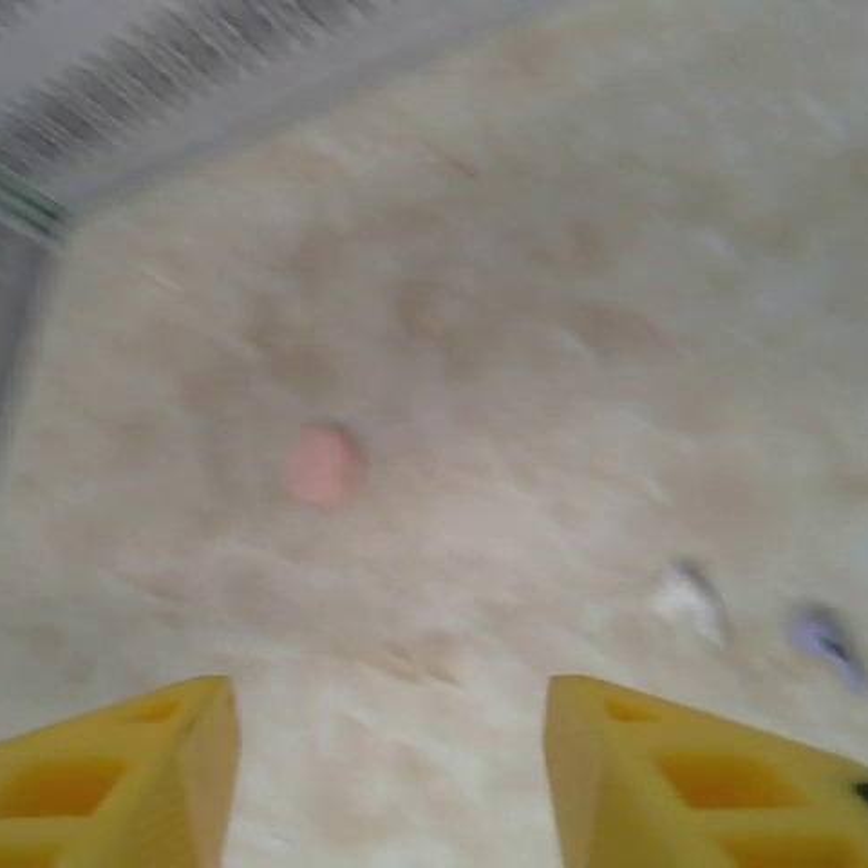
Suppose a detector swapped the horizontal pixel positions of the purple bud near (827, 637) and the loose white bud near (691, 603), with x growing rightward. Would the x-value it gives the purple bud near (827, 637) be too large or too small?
Too small
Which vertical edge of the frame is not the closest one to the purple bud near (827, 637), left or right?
Left
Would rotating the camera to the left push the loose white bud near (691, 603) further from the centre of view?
Yes
